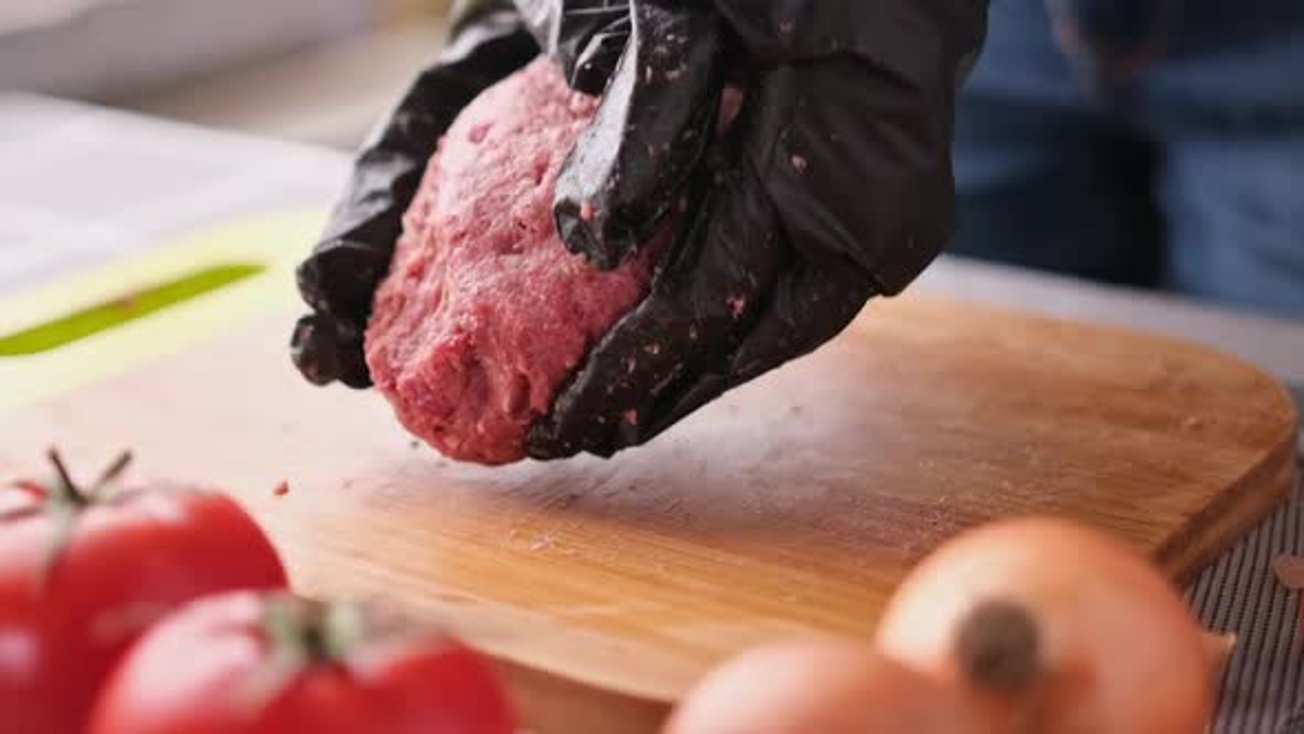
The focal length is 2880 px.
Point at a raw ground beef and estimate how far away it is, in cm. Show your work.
Pixel: (491, 277)
Edges: (456, 458), (540, 60)
Apparent span = sqrt((540 - 456)^2 + (458 - 60)^2) = 407 px
Physical span ≈ 10.5 cm
Depth = focal length * physical span / apparent span = 2880 * 10.5 / 407 = 74.3 cm
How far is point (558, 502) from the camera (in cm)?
75.3
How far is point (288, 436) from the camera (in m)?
0.804
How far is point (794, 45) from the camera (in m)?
0.697
